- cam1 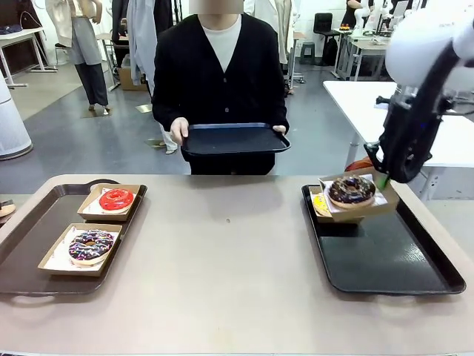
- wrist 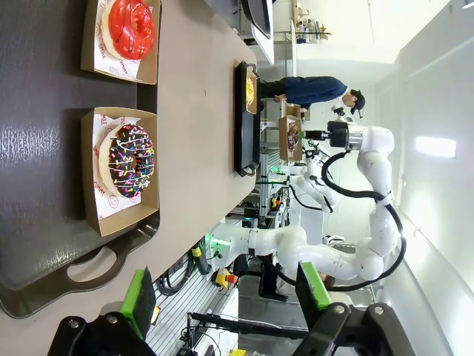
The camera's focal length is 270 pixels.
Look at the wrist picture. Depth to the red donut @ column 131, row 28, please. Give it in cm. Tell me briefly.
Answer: Roughly 27.9 centimetres from the viewpoint.
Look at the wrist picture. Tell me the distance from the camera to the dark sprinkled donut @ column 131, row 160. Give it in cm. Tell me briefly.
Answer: Approximately 31.1 centimetres.
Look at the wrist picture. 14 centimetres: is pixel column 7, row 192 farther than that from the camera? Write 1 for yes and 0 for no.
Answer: 1
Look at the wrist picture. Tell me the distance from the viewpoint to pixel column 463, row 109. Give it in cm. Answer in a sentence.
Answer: I'd say 194.4 centimetres.
